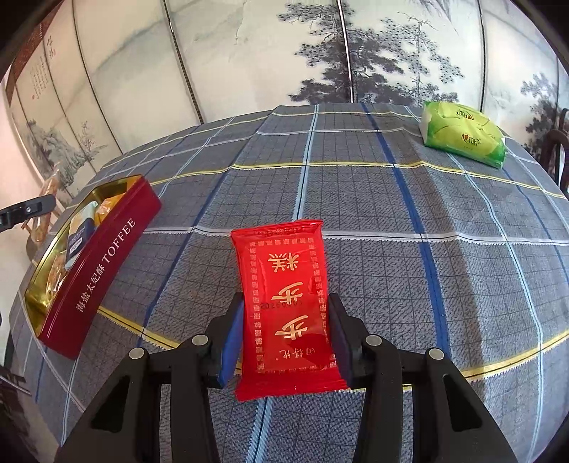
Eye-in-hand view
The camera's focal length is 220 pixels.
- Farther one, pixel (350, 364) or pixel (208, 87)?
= pixel (208, 87)
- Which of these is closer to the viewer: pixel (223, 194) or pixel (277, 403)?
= pixel (277, 403)
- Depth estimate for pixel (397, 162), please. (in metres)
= 0.224
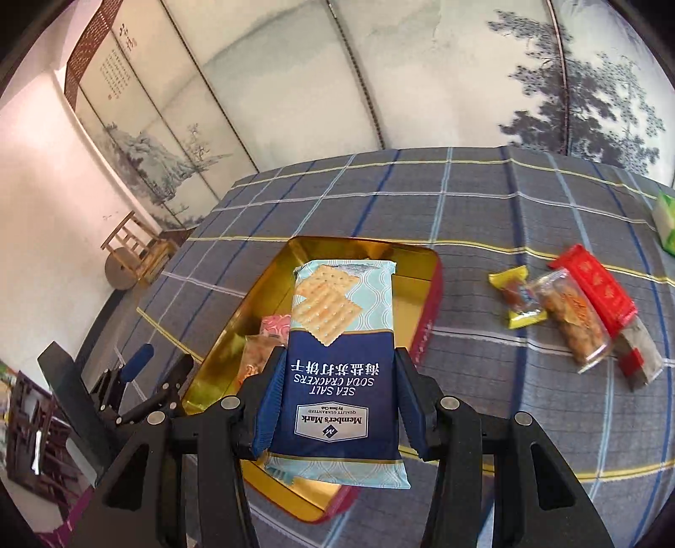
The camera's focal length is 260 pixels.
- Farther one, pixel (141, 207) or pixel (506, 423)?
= pixel (141, 207)
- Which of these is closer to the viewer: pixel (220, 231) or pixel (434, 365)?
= pixel (434, 365)
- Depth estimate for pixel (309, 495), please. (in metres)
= 0.162
